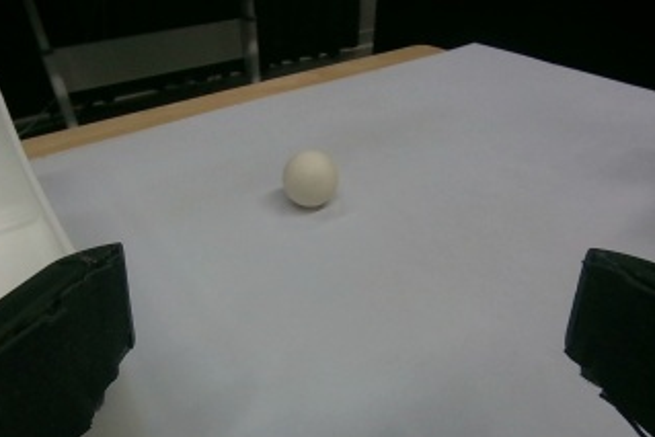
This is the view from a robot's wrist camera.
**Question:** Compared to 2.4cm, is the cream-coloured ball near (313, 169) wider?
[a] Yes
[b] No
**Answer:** a

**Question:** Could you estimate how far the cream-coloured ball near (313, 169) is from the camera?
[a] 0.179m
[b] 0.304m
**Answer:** b

